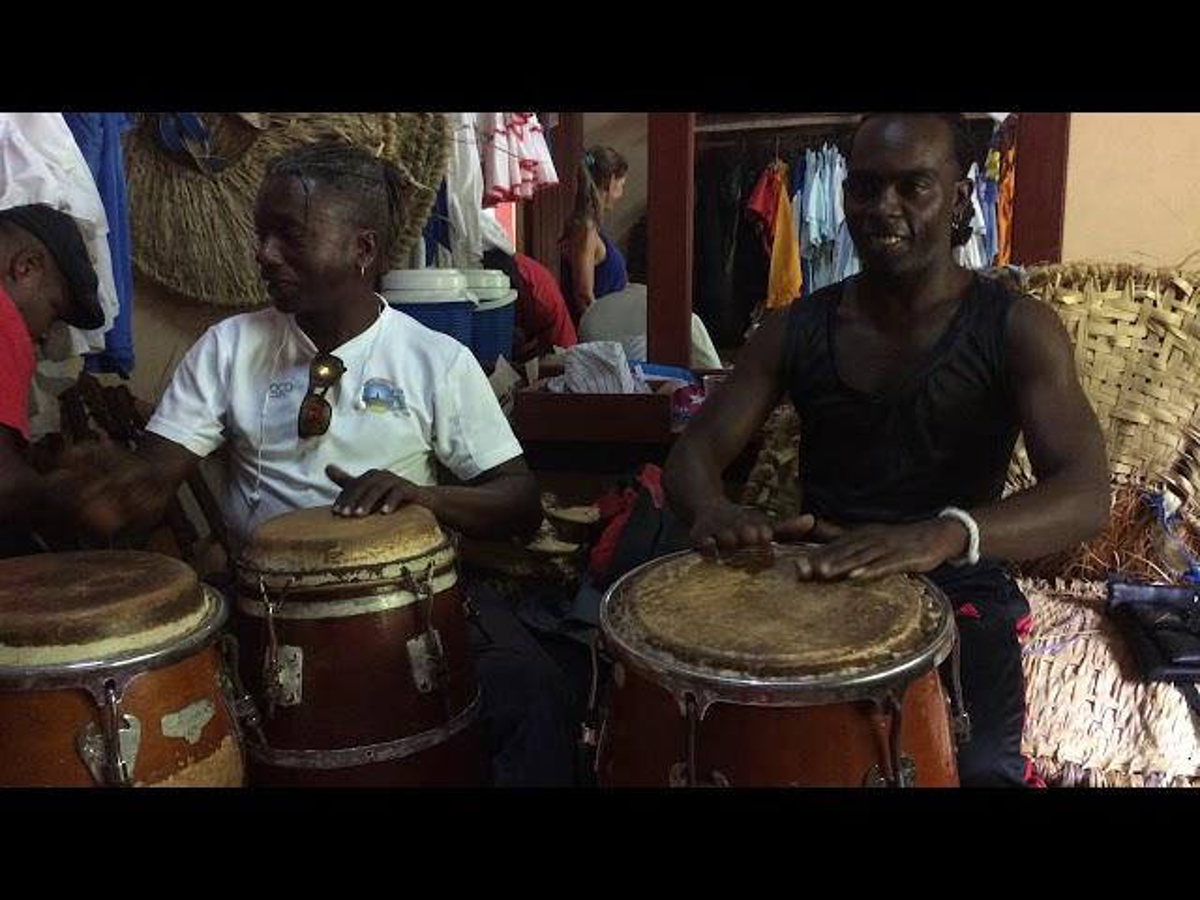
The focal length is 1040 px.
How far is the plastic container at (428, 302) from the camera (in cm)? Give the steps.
Endpoints: (383, 276), (473, 320)
True size ≈ 30.1 cm
Size in pixels = √((473 − 383)² + (320 − 276)²) = 100 px
Depth = focal length × true size / size in pixels = 1040 × 30.1 / 100 = 313.0 cm
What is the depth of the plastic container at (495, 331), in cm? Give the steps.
Endpoints: (497, 299), (488, 371)
True size ≈ 24.1 cm
Size in pixels = √((497 − 488)² + (371 − 299)²) = 73 px
Depth = focal length × true size / size in pixels = 1040 × 24.1 / 73 = 343.3 cm
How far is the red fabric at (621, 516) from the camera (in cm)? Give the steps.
Endpoints: (657, 466), (596, 581)
True size ≈ 34.3 cm
Size in pixels = √((657 − 596)² + (581 − 466)²) = 130 px
Depth = focal length × true size / size in pixels = 1040 × 34.3 / 130 = 274.4 cm
